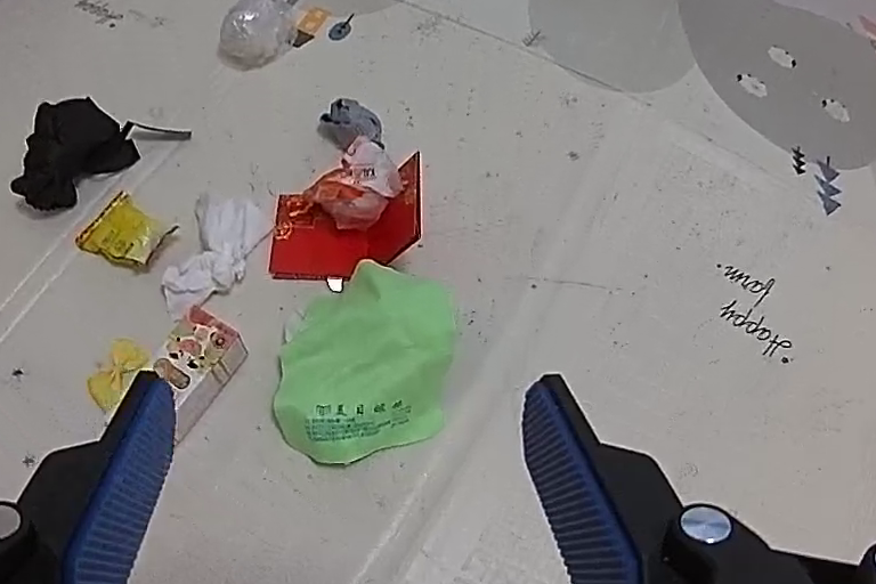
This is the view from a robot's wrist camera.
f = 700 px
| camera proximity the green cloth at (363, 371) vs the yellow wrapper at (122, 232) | green cloth |
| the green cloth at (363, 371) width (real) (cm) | 12.6 |
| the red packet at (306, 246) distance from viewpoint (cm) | 60.7 |
